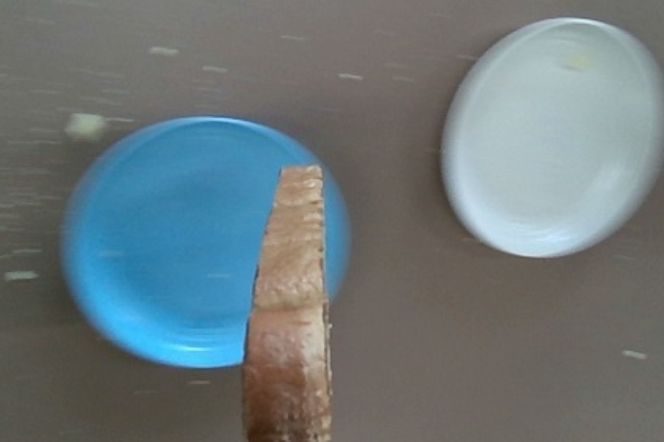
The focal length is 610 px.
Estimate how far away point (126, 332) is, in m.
0.460
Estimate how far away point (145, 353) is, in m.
0.466
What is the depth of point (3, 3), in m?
0.389
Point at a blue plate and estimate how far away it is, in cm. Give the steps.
Location: (170, 211)
Opposite edges: (128, 349), (220, 119)
Span in the image = √((220 - 128)² + (349 - 119)²) = 248 px
Physical span ≈ 18.8 cm
Depth = focal length · physical span / span in the image = 610 · 18.8 / 248 = 46.2 cm
